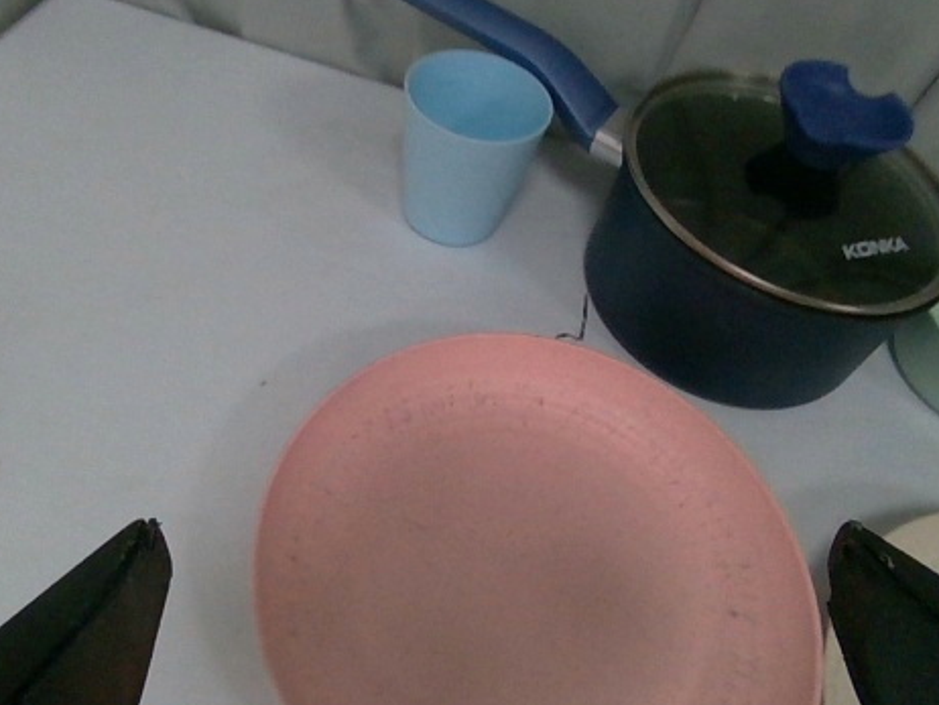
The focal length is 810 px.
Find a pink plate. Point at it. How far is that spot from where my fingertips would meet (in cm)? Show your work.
Where the fingertips would meet: at (480, 528), depth: about 10.2 cm
Pink plate: at (537, 610), depth: about 33.0 cm
Ahead = object depth - fingertip depth = 33.0 - 10.2 = 22.8 cm
Right of the fingertips: about 4.4 cm
Down from the fingertips: about 8.2 cm
Distance = sqrt(ahead^2 + right^2 + down^2) = sqrt(22.8^2 + 4.4^2 + 8.2^2) = 24.6 cm
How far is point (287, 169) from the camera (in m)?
0.472
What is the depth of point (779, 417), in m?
0.419
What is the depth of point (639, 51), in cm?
44.4
